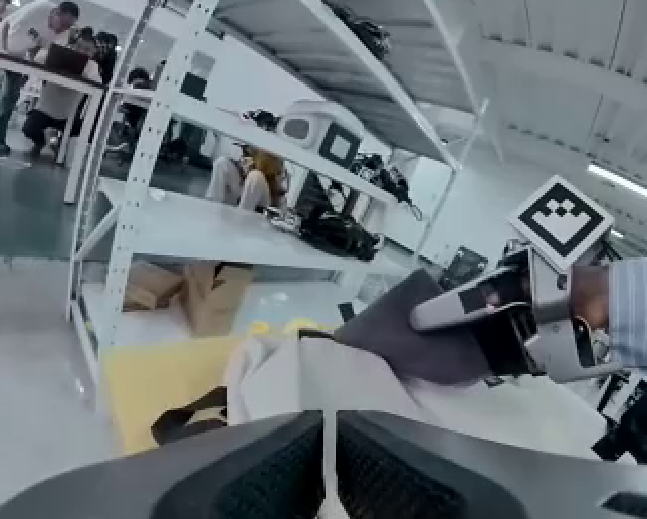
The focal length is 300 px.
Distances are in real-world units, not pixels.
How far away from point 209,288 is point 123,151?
10.559ft

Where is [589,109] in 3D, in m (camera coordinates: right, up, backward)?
(2.847, 1.623, -2.452)

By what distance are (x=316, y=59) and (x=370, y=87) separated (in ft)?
0.907

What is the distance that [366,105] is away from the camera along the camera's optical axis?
1.594m

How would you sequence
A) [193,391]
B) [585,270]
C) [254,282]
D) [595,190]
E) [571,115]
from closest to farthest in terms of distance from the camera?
[585,270] < [193,391] < [254,282] < [571,115] < [595,190]

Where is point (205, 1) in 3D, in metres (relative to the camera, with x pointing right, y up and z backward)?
(-0.267, 0.591, -0.549)

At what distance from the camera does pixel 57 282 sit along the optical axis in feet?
3.676

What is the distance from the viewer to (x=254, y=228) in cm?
134.3

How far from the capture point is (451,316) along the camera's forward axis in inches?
9.94

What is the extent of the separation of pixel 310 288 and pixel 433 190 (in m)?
4.079

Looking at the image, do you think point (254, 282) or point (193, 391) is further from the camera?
point (254, 282)

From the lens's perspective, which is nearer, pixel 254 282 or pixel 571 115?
pixel 254 282

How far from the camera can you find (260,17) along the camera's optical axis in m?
0.954

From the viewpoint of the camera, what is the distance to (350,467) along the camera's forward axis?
9.0 centimetres

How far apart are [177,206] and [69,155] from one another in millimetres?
2202

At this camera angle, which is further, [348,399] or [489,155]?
[489,155]

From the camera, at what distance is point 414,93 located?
217.0cm

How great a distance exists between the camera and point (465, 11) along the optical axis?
6.778ft

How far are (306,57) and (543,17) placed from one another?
7.129 feet

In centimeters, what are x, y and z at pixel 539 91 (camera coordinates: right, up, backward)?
(240.7, 189.0, -273.7)

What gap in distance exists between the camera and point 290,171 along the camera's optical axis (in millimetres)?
2924

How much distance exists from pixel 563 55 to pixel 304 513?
348.1 centimetres

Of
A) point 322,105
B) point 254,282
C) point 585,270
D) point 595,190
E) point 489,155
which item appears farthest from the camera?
point 489,155
